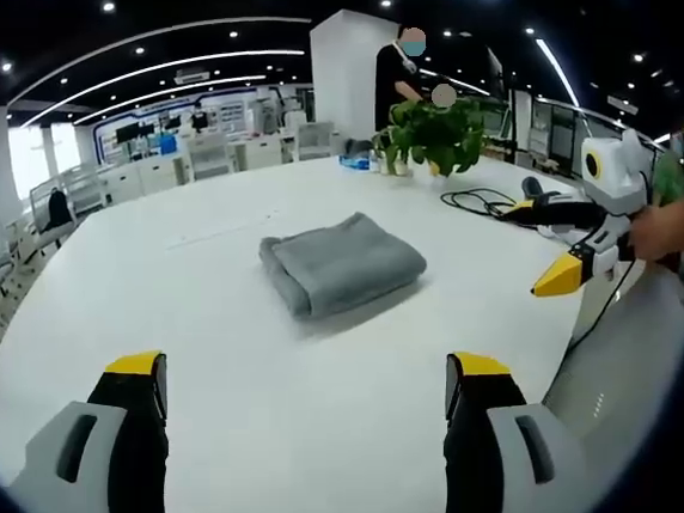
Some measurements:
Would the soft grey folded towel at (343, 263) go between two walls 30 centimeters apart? Yes.
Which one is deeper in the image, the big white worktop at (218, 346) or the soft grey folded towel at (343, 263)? The soft grey folded towel.
